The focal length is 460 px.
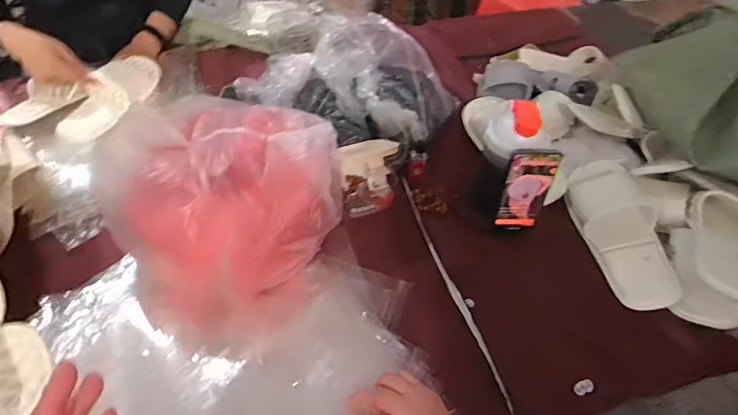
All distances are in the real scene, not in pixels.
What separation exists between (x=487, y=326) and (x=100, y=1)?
3.538 ft

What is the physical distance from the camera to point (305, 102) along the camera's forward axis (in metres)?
0.85

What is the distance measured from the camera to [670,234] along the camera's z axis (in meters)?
0.77

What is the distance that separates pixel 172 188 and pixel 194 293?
139mm

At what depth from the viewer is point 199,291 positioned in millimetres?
588

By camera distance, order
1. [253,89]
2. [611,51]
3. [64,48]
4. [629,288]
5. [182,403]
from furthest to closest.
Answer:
[611,51] → [64,48] → [253,89] → [629,288] → [182,403]

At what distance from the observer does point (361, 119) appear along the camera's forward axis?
2.758 feet

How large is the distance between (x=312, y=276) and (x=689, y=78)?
2.544 ft

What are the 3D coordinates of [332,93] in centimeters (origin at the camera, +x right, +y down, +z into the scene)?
(-6.7, -20.9, 83.7)

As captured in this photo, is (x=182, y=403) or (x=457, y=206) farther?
(x=457, y=206)

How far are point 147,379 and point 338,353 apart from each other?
23.4cm

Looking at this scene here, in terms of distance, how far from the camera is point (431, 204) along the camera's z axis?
0.80 m

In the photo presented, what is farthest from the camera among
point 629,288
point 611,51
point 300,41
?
point 611,51

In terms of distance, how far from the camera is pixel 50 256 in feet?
2.34

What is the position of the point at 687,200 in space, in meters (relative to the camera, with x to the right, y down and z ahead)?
(0.535, -0.012, 0.766)

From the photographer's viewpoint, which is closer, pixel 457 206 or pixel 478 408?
pixel 478 408

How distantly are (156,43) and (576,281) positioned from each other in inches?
41.02

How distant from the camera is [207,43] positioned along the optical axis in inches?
42.74

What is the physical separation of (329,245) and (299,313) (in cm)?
14.4

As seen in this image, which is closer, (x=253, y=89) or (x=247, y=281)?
(x=247, y=281)

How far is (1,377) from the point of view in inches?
16.89

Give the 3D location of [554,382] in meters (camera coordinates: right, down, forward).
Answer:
(0.252, 0.237, 0.618)

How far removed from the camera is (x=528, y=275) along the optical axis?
28.52 inches
